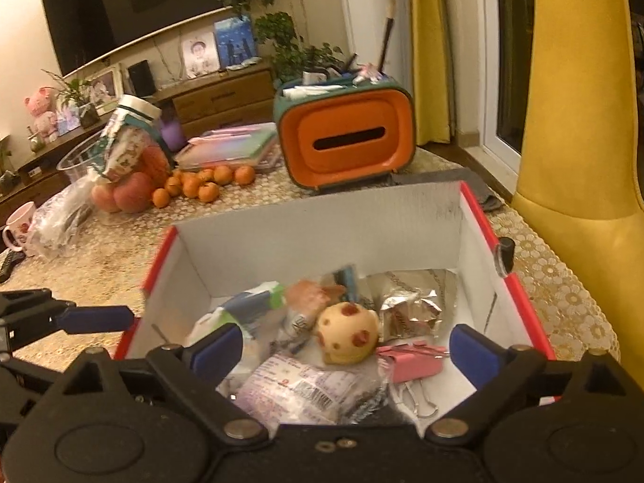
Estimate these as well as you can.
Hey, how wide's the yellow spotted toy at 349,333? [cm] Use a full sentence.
The width across the yellow spotted toy at 349,333 works out to 5.0 cm.

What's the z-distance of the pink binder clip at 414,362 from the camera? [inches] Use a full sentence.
In this image, the depth of the pink binder clip at 414,362 is roughly 10.3 in.

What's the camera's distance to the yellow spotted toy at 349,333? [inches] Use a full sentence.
Seen from the camera, the yellow spotted toy at 349,333 lies at a depth of 10.1 in.

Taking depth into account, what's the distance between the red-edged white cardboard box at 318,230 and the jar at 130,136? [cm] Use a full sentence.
A string stretched from the red-edged white cardboard box at 318,230 to the jar at 130,136 would measure 45.0 cm.

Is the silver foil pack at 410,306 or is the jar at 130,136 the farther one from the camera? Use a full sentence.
Between the silver foil pack at 410,306 and the jar at 130,136, the greater distance from the camera belongs to the jar.

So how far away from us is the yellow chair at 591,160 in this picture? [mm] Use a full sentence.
The distance between the lens and the yellow chair at 591,160 is 343 mm.

